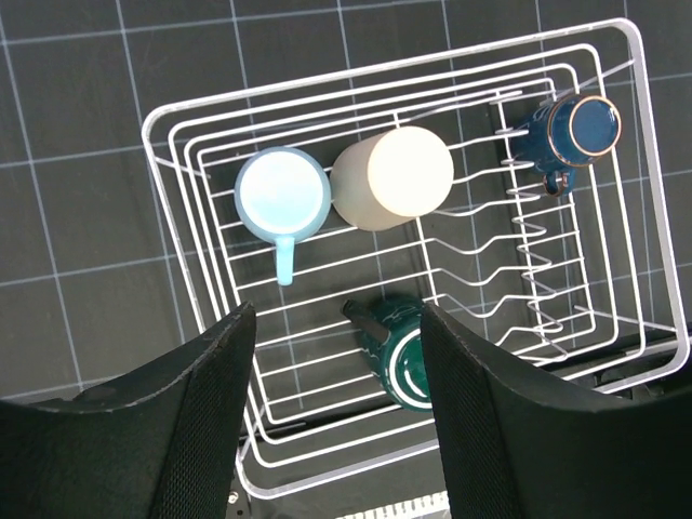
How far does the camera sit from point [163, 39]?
approximately 40.0 cm
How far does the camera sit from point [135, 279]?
approximately 41.2 cm
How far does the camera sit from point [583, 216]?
approximately 47.2 cm
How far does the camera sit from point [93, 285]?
approximately 40.6 cm
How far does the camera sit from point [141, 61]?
approximately 39.8 cm
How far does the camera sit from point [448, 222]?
approximately 45.0 cm
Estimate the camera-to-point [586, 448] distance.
approximately 5.1 cm
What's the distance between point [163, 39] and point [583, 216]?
approximately 47.3 cm
